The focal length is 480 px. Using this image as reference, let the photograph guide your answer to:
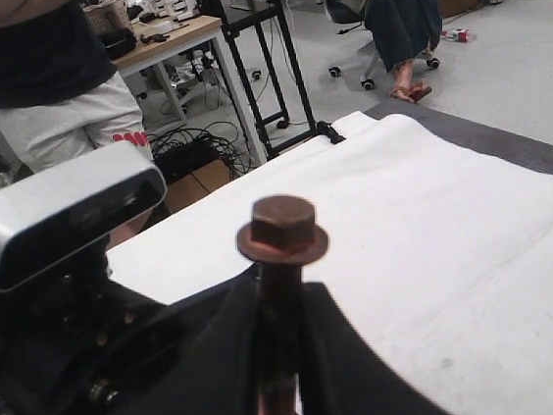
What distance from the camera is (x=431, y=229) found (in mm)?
549

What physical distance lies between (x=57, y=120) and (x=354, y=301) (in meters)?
1.103

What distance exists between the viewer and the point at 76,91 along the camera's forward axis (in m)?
1.313

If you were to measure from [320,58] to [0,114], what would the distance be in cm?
237.7

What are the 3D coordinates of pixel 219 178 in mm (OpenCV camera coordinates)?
(-244, -125, 2042)

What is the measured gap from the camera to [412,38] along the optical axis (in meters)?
2.375

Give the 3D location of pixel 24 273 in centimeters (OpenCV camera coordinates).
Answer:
(-8.6, 2.2, 16.7)

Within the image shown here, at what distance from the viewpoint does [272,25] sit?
2565 millimetres

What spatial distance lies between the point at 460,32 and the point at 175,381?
3.171 metres

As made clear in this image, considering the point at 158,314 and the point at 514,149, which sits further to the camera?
the point at 514,149

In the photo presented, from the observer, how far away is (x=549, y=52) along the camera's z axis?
2.400 m

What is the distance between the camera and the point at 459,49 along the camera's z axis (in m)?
2.740

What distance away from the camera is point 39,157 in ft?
4.351

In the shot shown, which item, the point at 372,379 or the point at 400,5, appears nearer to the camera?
the point at 372,379

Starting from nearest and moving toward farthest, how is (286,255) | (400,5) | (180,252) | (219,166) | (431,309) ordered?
(286,255)
(431,309)
(180,252)
(219,166)
(400,5)

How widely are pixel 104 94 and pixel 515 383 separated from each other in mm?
1289

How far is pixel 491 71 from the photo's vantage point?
2422 mm

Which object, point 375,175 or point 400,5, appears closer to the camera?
point 375,175

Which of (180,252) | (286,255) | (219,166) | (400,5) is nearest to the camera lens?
(286,255)

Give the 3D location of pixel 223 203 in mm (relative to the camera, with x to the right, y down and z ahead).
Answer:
(-80, -6, 720)

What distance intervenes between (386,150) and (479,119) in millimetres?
1607

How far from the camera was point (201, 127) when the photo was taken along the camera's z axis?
2.773m

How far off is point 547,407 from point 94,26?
1.810 metres
